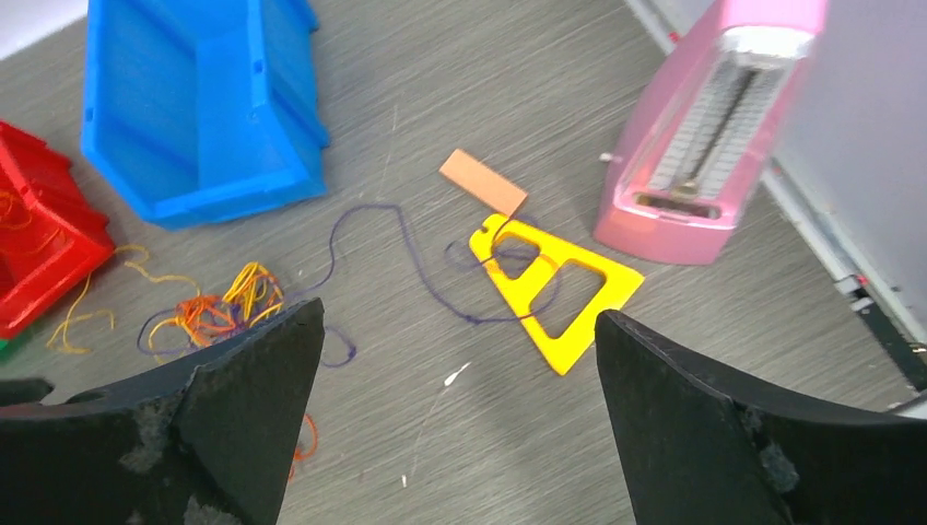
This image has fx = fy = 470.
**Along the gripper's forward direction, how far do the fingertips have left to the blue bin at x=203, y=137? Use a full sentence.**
In the gripper's forward direction, the gap from the tips to the blue bin at x=203, y=137 measures 31.0 cm.

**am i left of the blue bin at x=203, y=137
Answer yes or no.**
No.

